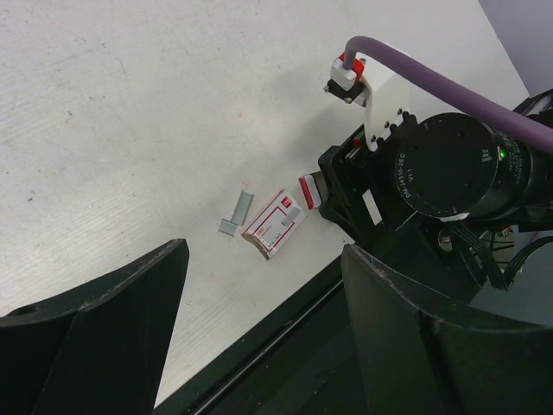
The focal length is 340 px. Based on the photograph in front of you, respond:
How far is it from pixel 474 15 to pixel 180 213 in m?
0.57

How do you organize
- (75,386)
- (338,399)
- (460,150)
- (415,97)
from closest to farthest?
(75,386) → (460,150) → (338,399) → (415,97)

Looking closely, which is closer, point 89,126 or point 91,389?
point 91,389

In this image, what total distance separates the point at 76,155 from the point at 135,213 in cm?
7.4

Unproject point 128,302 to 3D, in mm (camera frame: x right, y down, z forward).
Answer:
(-40, 25, 92)

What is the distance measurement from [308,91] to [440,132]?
0.820 ft

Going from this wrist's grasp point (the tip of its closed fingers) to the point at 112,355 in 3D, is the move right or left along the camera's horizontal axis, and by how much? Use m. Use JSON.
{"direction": "left", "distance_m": 0.036}

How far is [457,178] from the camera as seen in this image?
179mm

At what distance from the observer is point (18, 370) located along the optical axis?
5.6 centimetres

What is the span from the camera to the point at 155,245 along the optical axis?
0.32m

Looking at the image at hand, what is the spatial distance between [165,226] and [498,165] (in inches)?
10.62

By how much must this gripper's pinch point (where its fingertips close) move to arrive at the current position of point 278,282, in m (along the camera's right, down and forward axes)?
(0.009, 0.057, 0.209)

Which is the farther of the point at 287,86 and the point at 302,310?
the point at 287,86

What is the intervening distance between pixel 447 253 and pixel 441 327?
0.42 meters

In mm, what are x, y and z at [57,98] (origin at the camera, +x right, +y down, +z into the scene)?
(-198, -103, 306)

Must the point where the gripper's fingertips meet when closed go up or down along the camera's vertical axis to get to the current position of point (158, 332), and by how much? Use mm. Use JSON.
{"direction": "down", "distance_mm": 24}

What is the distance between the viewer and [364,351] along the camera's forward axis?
111 mm

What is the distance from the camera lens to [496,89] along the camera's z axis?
0.54 meters

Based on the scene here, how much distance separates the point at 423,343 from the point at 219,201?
11.65 inches

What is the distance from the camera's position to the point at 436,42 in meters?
0.50

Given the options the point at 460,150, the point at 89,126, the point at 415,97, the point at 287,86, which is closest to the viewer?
the point at 460,150

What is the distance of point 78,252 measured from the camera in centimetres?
29.5

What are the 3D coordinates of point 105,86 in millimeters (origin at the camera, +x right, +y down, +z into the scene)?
(-162, -120, 323)

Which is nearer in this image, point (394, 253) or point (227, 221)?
point (227, 221)

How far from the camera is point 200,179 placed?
0.34 metres

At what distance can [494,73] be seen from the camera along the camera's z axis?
0.54 meters

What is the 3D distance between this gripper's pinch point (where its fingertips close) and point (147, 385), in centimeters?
6.7
